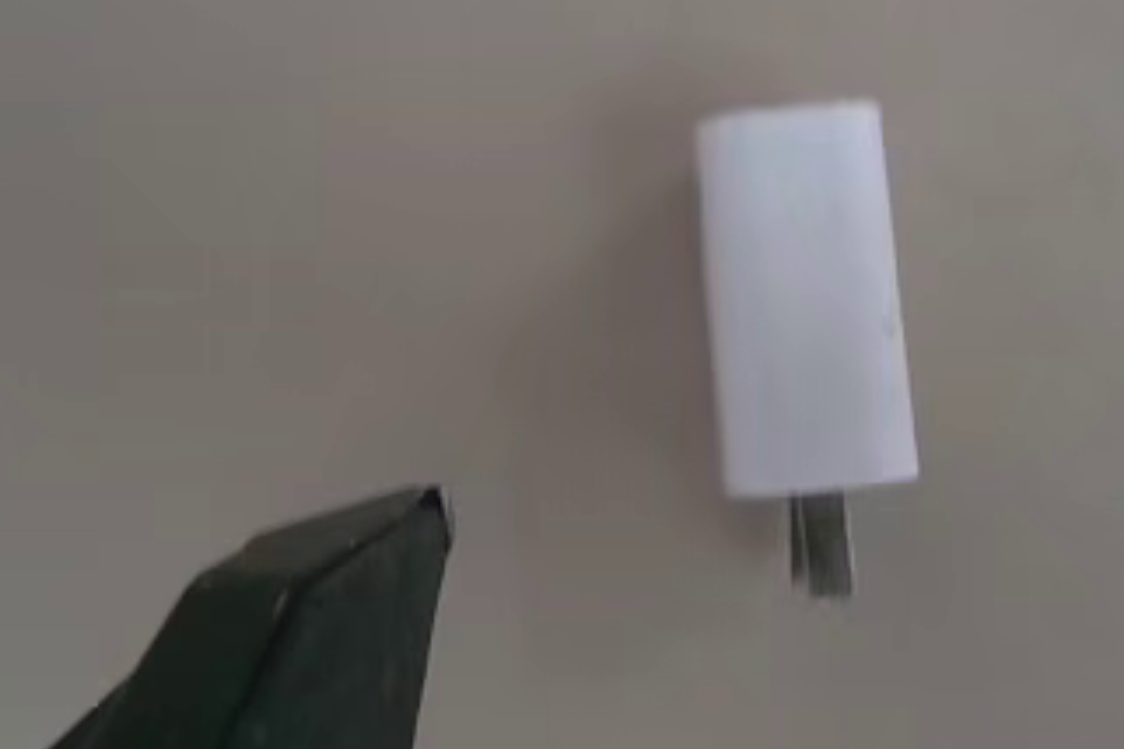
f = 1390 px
What's the overall length of the white charger near (796, 218)? Answer in a sentence.
Answer:
The physical length of the white charger near (796, 218) comes to roughly 6.3 centimeters.
In the real world, how wide is the white charger near (796, 218)? Answer in a sentence.
Answer:
The width across the white charger near (796, 218) works out to 2.3 centimeters.
